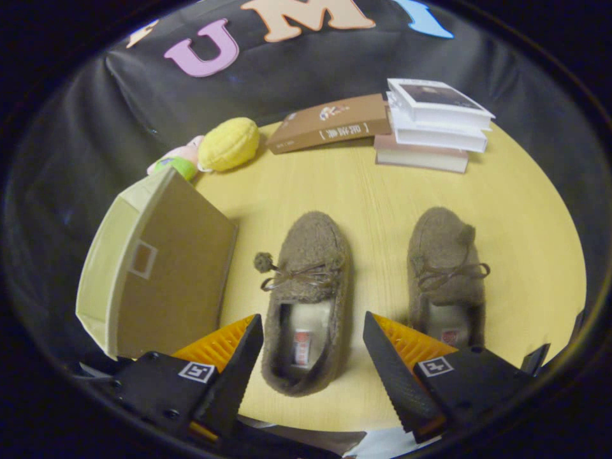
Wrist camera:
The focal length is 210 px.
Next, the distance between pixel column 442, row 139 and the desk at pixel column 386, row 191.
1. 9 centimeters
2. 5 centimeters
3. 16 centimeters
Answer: 3
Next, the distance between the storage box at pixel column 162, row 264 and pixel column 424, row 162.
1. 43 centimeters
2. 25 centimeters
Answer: 1
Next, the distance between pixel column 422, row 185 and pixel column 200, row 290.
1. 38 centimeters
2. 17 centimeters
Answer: 1
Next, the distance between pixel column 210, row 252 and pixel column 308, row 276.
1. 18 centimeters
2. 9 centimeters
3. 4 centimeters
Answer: 1
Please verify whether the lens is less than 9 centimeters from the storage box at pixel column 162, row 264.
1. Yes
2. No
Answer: 2
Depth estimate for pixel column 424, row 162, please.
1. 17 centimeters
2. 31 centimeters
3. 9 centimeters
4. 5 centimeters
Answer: 2
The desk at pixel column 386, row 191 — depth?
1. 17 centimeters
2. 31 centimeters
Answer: 2
